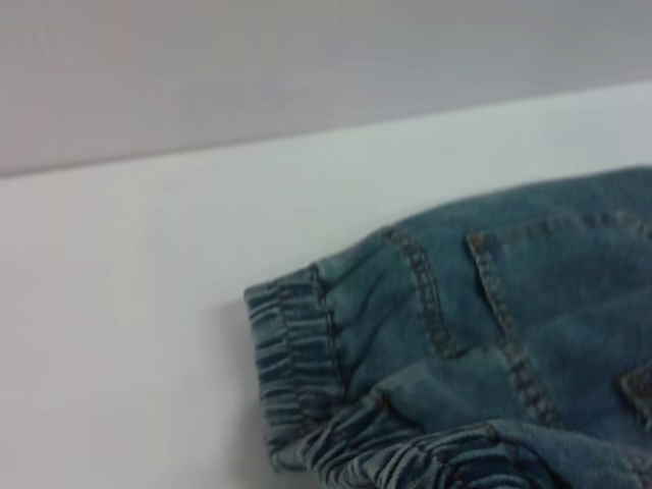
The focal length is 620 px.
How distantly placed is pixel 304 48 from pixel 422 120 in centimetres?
11.1

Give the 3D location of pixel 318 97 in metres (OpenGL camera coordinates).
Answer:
(-0.001, 0.097, -0.403)

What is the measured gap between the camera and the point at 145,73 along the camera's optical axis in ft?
1.18

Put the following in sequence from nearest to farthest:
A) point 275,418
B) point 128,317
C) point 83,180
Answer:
point 275,418
point 128,317
point 83,180

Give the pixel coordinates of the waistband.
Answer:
(296, 378)

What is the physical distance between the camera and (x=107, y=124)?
1.251 feet

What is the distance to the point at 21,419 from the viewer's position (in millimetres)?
304

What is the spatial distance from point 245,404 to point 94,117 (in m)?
0.20

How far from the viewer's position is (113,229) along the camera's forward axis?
377 mm

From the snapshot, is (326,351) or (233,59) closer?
(326,351)

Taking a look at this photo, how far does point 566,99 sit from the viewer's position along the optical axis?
1.496 ft

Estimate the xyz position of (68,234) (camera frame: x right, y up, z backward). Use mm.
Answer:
(-150, 7, -374)

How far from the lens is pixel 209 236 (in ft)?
1.23

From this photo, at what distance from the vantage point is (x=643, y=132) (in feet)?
1.43

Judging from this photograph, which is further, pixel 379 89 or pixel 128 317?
pixel 379 89

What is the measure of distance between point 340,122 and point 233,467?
0.780 feet

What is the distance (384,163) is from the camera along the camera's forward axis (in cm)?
41.4

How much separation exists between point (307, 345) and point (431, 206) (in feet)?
0.44
